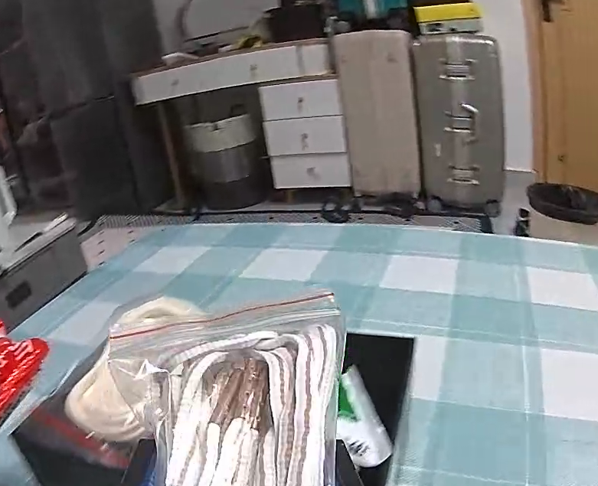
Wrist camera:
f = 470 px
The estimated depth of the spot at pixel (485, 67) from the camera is 160.3 centimetres.
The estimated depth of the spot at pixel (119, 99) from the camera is 213.2 centimetres.
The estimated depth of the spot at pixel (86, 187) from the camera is 239.0 centimetres.
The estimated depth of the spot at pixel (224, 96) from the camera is 240.0 centimetres.
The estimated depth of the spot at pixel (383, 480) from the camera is 15.3 centimetres.
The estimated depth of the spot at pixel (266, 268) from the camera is 50.6 centimetres.
